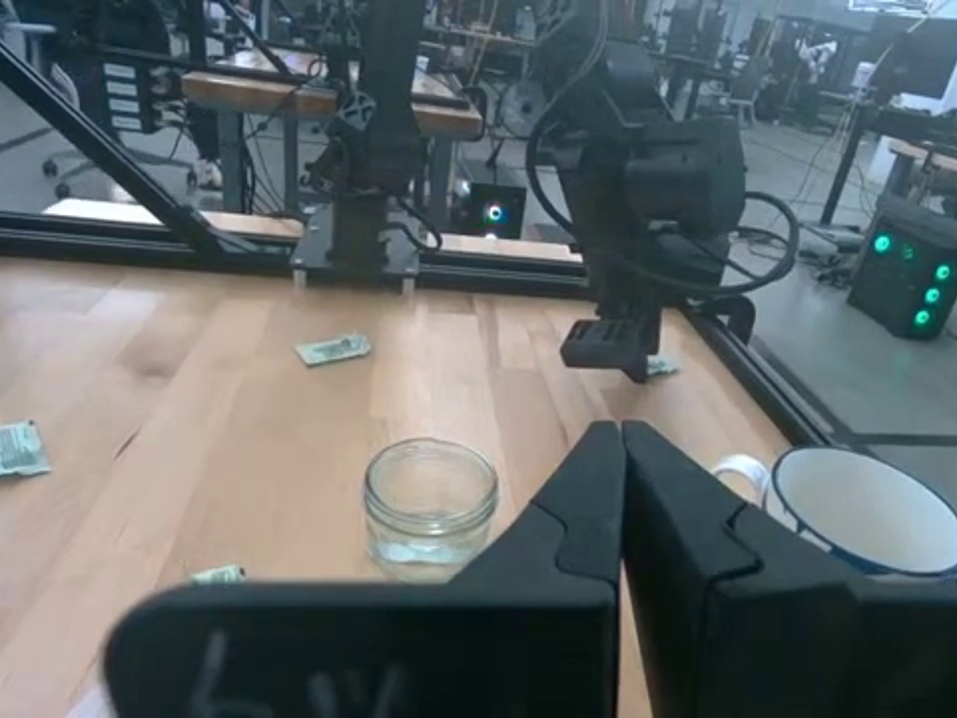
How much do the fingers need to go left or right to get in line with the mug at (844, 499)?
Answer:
12.5 cm right
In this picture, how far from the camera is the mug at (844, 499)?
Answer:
30.9 cm
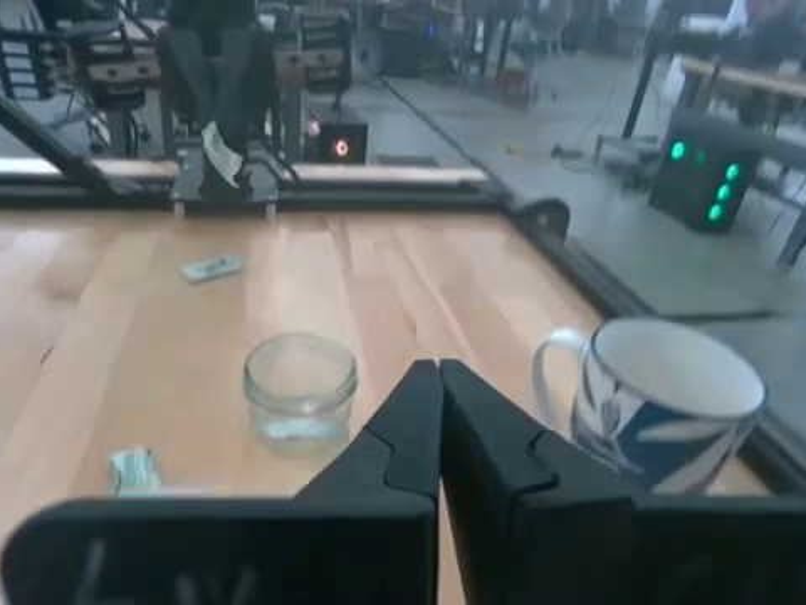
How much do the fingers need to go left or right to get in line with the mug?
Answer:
13.4 cm right
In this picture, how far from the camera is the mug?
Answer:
30.6 cm
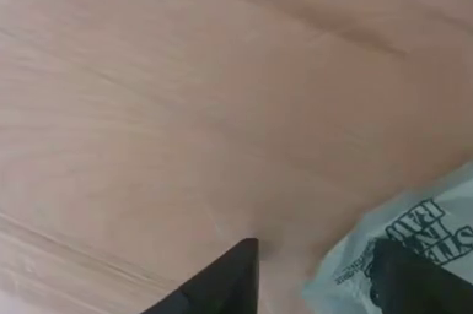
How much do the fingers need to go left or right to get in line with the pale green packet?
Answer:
3.3 cm right
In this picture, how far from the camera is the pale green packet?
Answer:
10.0 cm
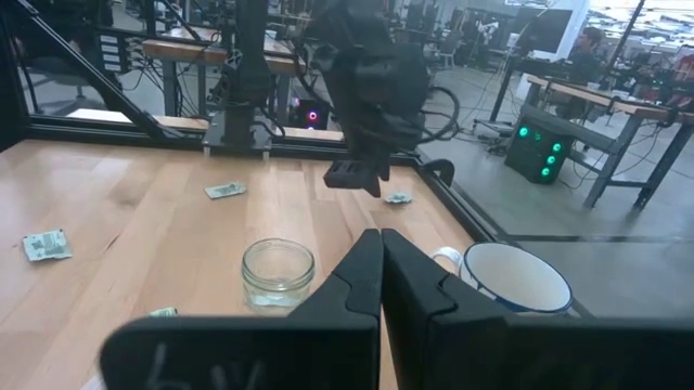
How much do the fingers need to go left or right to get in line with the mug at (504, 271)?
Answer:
12.7 cm right
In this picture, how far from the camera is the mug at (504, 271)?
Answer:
30.9 cm
